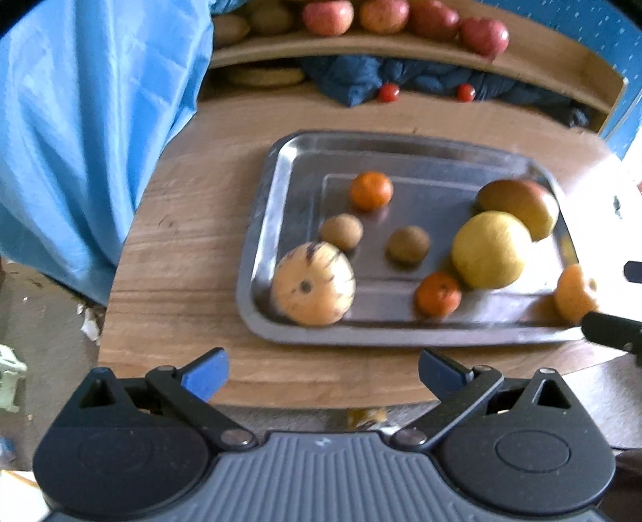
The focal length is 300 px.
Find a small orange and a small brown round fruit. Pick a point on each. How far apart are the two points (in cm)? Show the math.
Small orange: pixel (371, 189), depth ≈ 22.7 cm
Small brown round fruit: pixel (342, 231), depth ≈ 21.4 cm
Offset across the image ≈ 4.4 cm
Depth offset = 22.7 - 21.4 = 1.3 cm
Distance = sqrt(offset across the image^2 + depth offset^2) = sqrt(4.4^2 + 1.3^2) = 4.6 cm
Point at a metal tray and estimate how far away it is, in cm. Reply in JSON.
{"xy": [437, 178], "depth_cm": 26.0}
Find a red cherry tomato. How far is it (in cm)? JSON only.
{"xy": [389, 91], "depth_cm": 30.6}
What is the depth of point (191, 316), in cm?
21.0
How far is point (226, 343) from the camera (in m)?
0.200
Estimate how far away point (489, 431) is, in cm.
5.6
